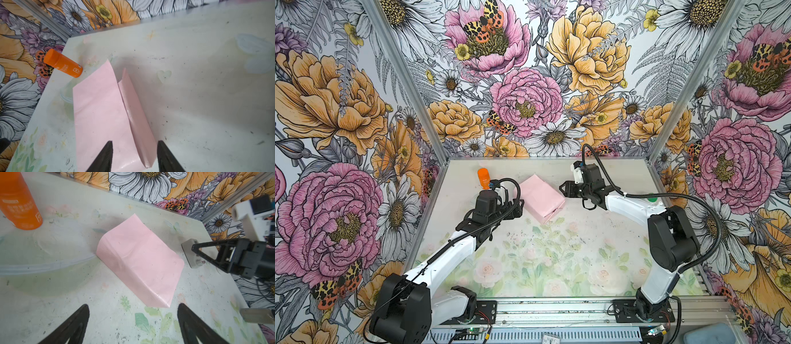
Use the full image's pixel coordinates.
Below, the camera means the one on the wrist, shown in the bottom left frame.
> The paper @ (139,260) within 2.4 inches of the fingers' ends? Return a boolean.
False
